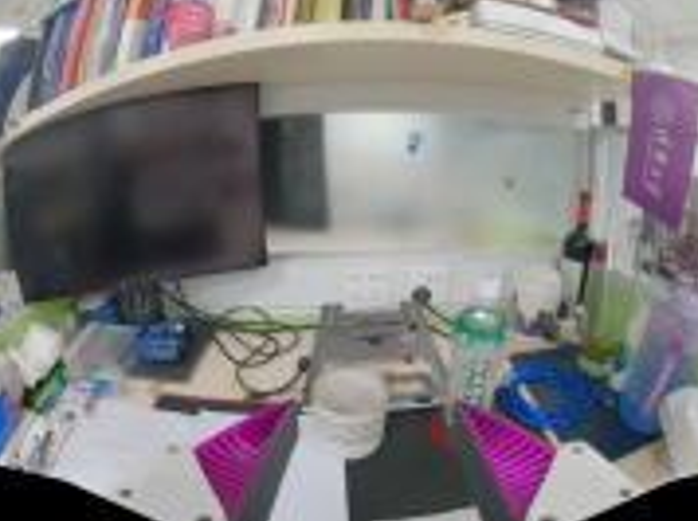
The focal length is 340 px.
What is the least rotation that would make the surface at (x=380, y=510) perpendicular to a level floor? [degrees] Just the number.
90
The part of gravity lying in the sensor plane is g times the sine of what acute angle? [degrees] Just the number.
72
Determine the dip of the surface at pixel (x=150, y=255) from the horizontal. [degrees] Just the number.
87
